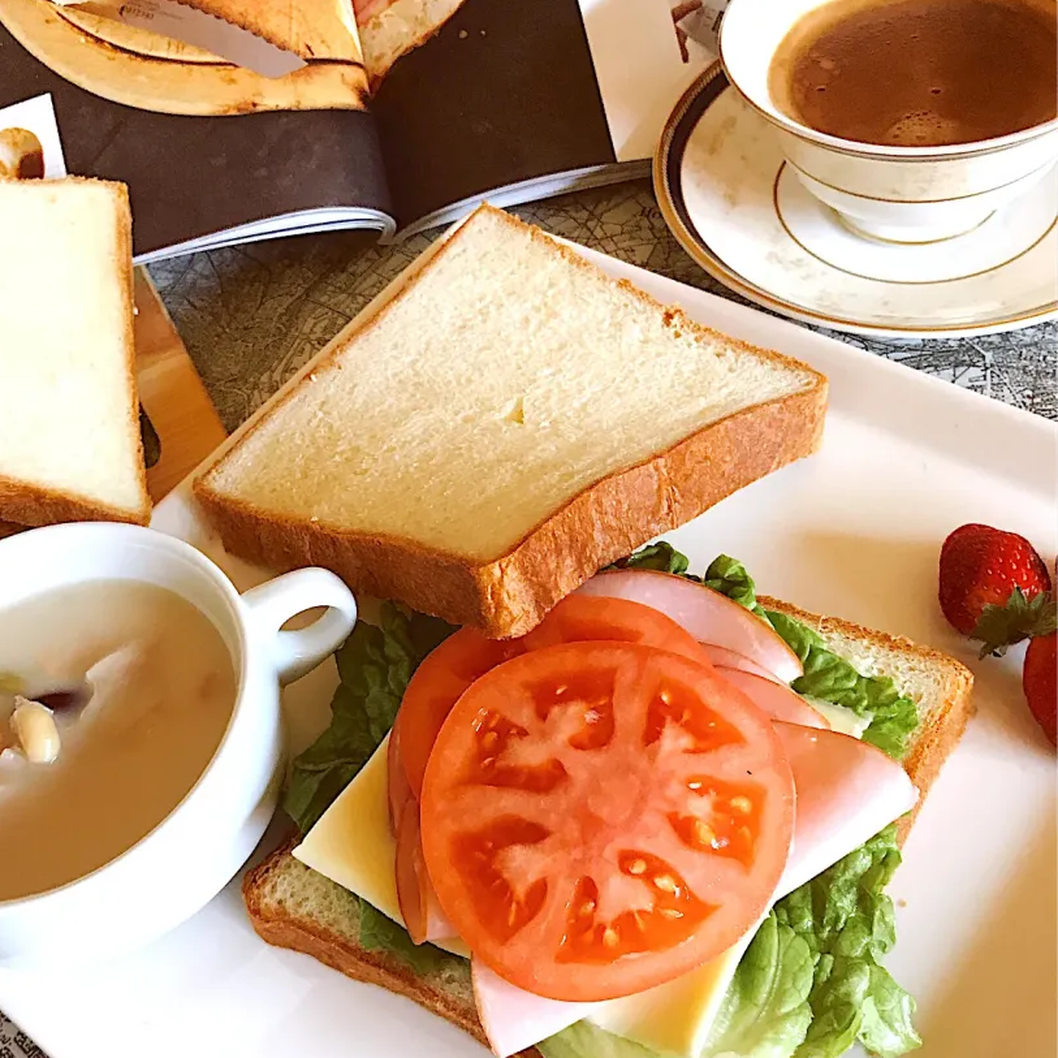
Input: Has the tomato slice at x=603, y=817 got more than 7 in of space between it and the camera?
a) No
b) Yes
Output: b) Yes
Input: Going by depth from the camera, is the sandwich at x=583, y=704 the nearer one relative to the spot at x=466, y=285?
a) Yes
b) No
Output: a) Yes
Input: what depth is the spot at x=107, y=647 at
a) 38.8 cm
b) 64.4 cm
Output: a) 38.8 cm
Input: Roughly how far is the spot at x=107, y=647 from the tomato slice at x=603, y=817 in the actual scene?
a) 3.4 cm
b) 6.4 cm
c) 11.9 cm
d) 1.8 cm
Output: c) 11.9 cm
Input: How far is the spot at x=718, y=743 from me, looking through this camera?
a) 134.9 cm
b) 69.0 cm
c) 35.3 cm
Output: c) 35.3 cm
